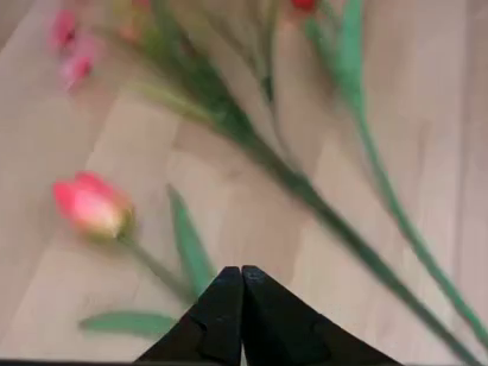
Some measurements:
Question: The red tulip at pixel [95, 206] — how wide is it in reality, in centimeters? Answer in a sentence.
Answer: Edge to edge, the red tulip at pixel [95, 206] spans 2.8 centimeters.

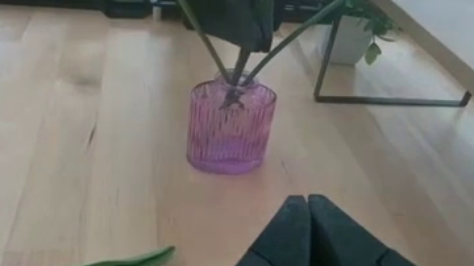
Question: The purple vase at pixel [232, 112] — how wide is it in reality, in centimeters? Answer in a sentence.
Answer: Edge to edge, the purple vase at pixel [232, 112] spans 6.2 centimeters.

